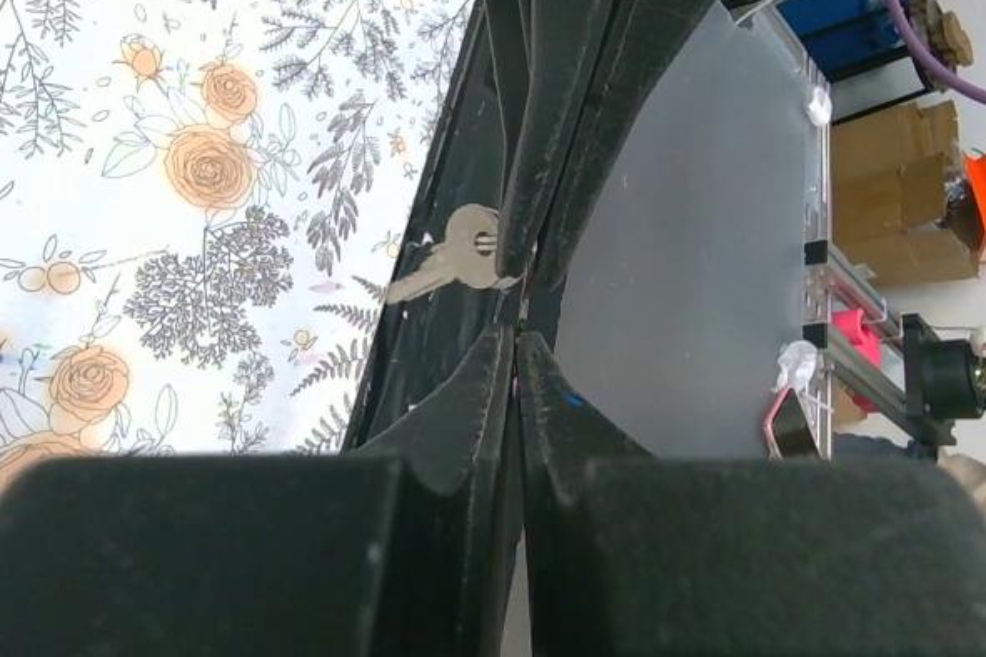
aligned with the key at (464, 257) within 0.03 m? Write 1 for yes and 0 for no.
=> 1
Along the gripper's forward direction, how far do the fingertips have left to the key at (464, 257) in metres? Leave out the unit.
=> 0.019
